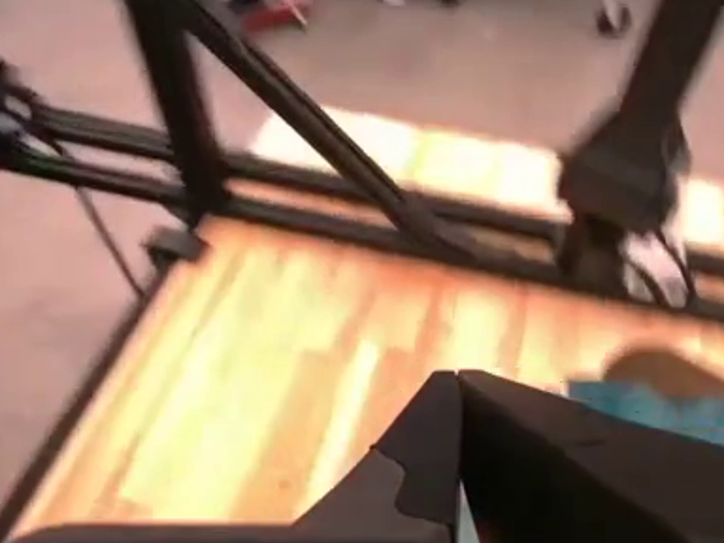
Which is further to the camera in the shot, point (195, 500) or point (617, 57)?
point (617, 57)

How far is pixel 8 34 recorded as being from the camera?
2.296 meters

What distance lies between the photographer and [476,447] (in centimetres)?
7.6

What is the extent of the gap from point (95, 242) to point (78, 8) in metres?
1.242

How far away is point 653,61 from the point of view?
0.376 m

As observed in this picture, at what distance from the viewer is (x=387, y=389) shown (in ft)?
1.610

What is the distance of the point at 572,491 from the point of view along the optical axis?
5.9 centimetres

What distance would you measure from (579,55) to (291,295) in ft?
6.354

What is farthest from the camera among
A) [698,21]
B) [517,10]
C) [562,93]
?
[517,10]

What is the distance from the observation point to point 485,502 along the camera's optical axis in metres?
0.073

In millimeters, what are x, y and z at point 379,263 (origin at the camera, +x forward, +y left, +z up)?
(572, -17, 7)

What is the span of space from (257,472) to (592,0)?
8.022 ft

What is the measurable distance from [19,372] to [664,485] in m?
1.589

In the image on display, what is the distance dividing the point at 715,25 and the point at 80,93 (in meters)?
2.097

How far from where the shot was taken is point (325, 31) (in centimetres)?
224.3

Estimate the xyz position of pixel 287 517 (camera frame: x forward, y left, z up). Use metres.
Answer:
(0.431, 0.053, -0.175)

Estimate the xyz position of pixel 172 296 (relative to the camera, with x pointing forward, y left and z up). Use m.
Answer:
(0.557, 0.169, -0.023)

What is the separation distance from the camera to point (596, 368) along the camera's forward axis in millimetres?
496

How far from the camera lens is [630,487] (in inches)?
2.02

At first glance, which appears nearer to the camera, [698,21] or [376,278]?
[698,21]

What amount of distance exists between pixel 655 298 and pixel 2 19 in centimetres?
262.0

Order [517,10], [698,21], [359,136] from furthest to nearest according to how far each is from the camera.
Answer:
1. [517,10]
2. [359,136]
3. [698,21]

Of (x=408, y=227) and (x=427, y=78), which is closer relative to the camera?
(x=408, y=227)
